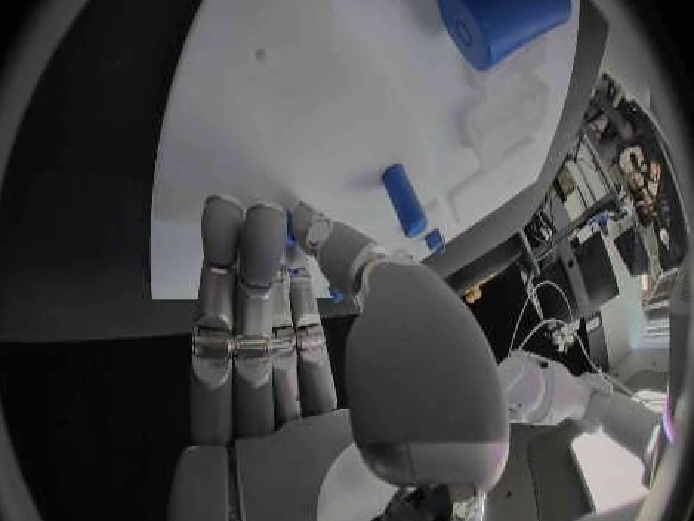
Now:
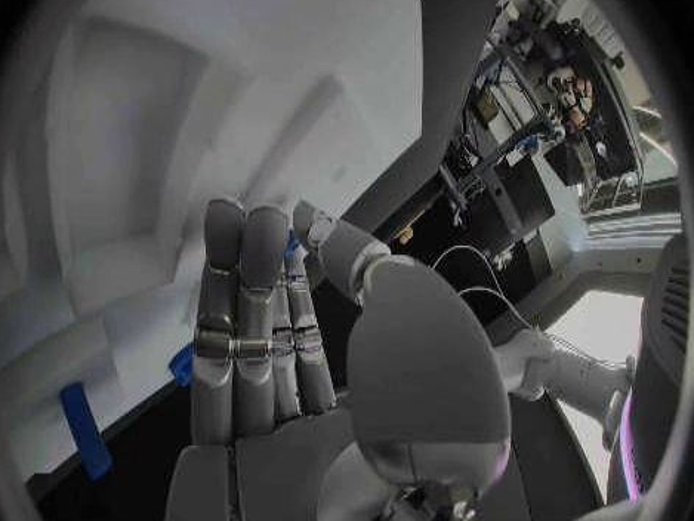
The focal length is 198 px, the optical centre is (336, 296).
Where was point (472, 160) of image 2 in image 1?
[547, 233]
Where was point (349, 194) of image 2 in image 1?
[493, 206]
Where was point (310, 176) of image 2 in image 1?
[501, 176]
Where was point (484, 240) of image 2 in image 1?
[552, 310]
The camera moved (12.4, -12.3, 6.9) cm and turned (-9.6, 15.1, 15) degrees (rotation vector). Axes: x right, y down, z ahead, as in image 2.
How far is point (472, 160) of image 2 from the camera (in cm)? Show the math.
Match in image 1: (547, 233)
Lens distortion: too large to triangulate
Depth ≈ 136.2 cm
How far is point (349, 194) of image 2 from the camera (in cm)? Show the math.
Match in image 1: (493, 206)
Lens distortion: too large to triangulate
Depth ≈ 19.9 cm
